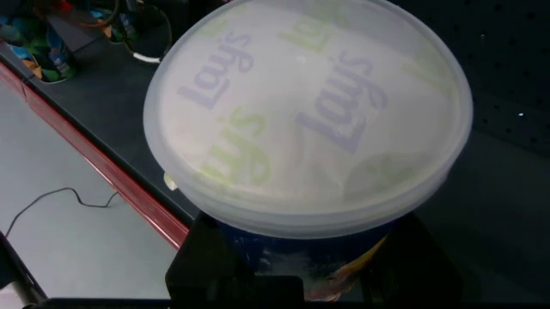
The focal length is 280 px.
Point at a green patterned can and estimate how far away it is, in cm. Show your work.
Pixel: (29, 35)
Endpoints: (22, 60), (54, 29)
Size in the image = sqrt((54 - 22)^2 + (60 - 29)^2) = 45 px
True size ≈ 6.3 cm
Depth = focal length * true size / size in the image = 280 * 6.3 / 45 = 39.2 cm
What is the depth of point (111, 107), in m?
0.41
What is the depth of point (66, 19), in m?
0.58
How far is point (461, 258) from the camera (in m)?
0.25
